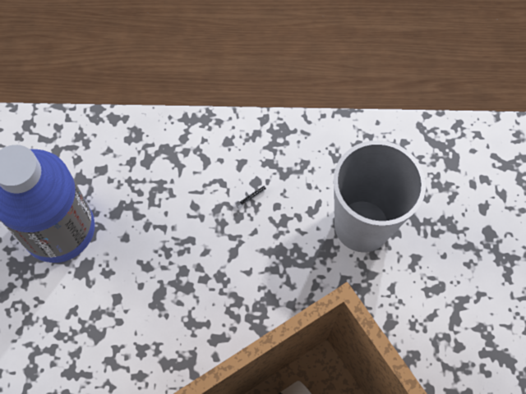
How far is the bolt @ (249, 197) from me, looking through this camera? Answer in a sentence. Answer: The range from the camera to the bolt @ (249, 197) is 62.0 cm.
does the surface at (74, 29) sit closer to the lens than the bottle @ (43, 204) does Answer: No
Work out how far the cup @ (375, 194) is from the camera's viewpoint. Tell me briefly. Answer: The depth of the cup @ (375, 194) is 60.6 cm.
Find the depth of the surface at (46, 153). Tell me briefly. Answer: The surface at (46, 153) is at a depth of 54.0 cm.
Tell me how far into the scene the surface at (390, 184) sits, measured from the camera. Answer in a sentence. Answer: From the look of it, the surface at (390, 184) is 58.2 cm from the camera.
